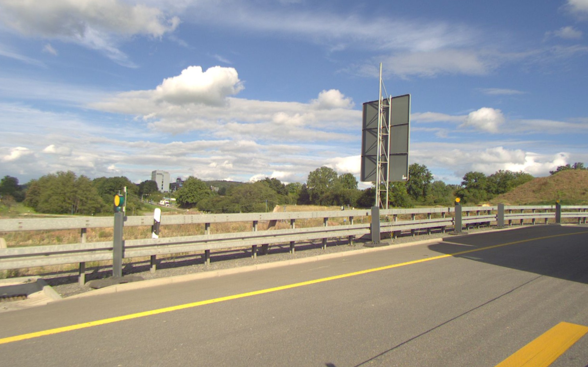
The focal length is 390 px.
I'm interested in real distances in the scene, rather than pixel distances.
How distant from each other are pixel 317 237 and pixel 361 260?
4.71 feet

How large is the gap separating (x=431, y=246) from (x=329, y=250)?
12.2 ft

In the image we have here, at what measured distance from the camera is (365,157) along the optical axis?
50.8 feet

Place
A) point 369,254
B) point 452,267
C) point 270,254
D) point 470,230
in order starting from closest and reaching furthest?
point 452,267 → point 270,254 → point 369,254 → point 470,230

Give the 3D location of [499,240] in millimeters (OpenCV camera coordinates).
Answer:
(7418, 1985, 14686)

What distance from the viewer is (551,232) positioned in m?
17.9

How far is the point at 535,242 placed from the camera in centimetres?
1411

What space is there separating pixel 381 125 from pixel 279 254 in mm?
7285

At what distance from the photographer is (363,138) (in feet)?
50.8

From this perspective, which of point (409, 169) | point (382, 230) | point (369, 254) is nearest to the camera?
point (369, 254)

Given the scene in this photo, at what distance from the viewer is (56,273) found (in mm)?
10265

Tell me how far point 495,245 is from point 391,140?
477cm

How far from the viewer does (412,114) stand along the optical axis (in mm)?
14282

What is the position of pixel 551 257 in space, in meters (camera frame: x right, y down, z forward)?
(6.43, 1.81, 10.29)

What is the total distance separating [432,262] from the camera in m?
9.33

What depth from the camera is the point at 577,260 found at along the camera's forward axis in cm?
994

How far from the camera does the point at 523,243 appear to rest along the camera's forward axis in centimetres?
1357

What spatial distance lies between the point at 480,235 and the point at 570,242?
9.59 feet

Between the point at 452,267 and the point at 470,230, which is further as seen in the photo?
the point at 470,230

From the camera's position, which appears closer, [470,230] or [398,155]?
[398,155]

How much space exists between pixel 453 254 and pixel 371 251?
2144mm

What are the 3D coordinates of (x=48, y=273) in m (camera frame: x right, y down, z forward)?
(-7.12, 2.51, 10.66)

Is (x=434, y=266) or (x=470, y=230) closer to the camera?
(x=434, y=266)
